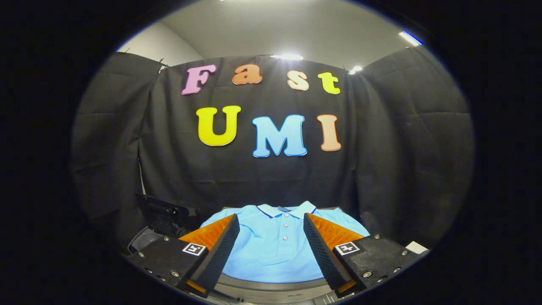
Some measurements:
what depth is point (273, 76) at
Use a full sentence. From where the picture was taken, point (273, 76) is about 89.7 cm away.
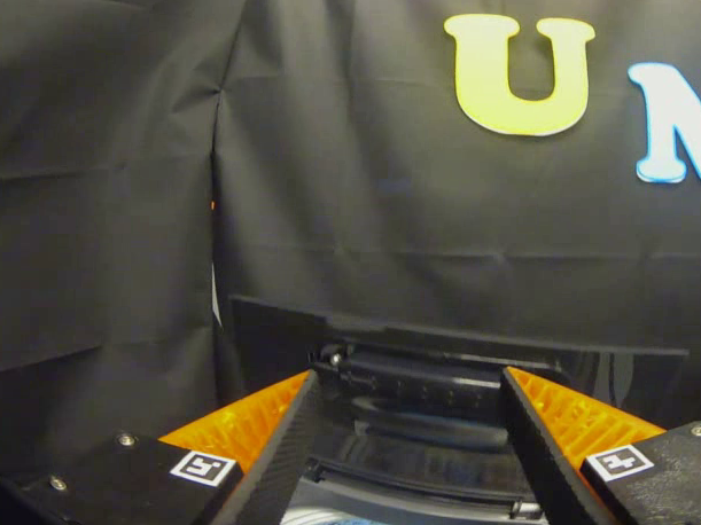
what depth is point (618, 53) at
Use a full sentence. From where the picture was taken, point (618, 53) is about 51.8 cm away.
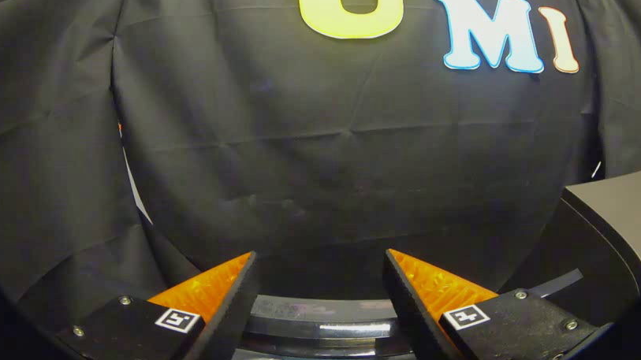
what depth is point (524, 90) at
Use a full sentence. From where the picture was taken, point (524, 90) is about 56.4 cm away.
